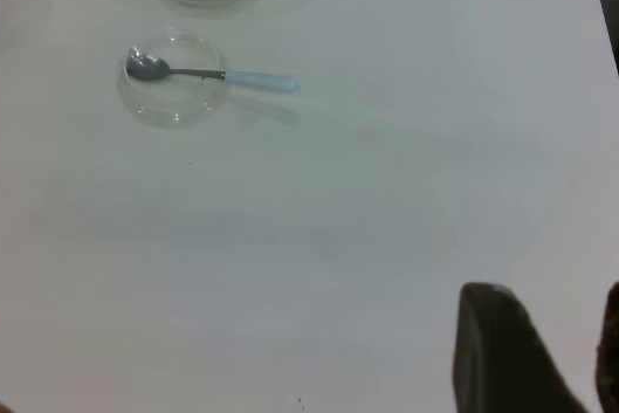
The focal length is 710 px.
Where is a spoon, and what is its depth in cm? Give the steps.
Pixel: (143, 67)
Edge pixels: (127, 61), (289, 92)
Apparent size = √((289 - 127)² + (92 - 61)²) = 165 px
Real size ≈ 13.0 cm
Depth = focal length × real size / apparent size = 710 × 13.0 / 165 = 55.9 cm
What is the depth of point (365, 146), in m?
0.54
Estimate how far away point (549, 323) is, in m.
0.47
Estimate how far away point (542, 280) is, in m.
0.48
